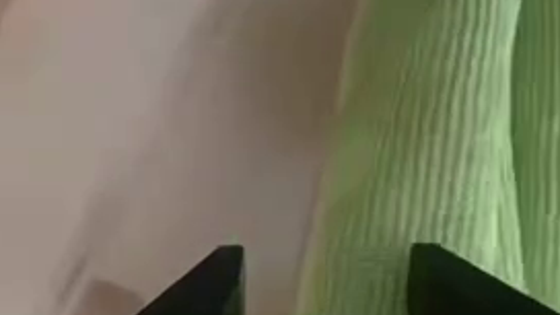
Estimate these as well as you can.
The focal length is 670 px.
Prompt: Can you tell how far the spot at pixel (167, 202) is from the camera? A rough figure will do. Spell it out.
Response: Six inches.

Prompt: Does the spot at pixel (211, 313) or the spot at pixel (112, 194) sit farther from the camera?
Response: The spot at pixel (112, 194).

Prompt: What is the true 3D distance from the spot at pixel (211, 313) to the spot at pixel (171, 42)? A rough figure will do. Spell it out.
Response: Three inches.

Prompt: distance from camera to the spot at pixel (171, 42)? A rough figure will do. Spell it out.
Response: Six inches.

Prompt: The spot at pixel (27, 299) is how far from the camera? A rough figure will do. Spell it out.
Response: Five inches.

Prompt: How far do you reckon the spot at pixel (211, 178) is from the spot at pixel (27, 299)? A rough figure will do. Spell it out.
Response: Two inches.

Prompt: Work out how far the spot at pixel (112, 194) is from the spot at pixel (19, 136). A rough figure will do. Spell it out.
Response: One inch.

